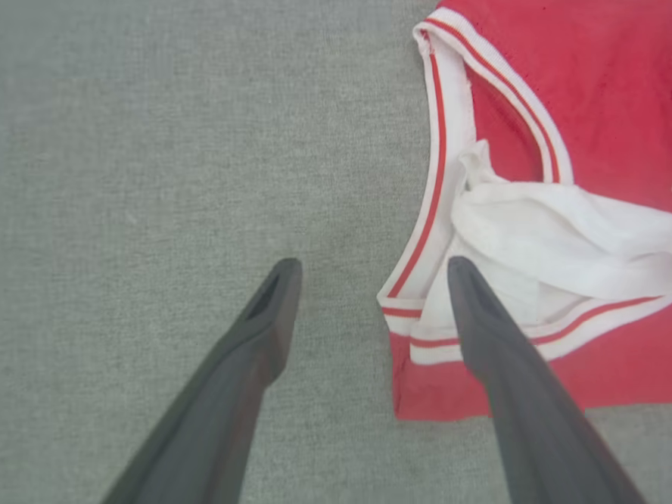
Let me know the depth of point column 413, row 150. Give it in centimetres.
The camera sees point column 413, row 150 at a depth of 18.9 centimetres.
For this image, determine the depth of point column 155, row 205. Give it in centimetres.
Point column 155, row 205 is at a depth of 19.6 centimetres.
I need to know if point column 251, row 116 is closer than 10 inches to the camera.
Yes.
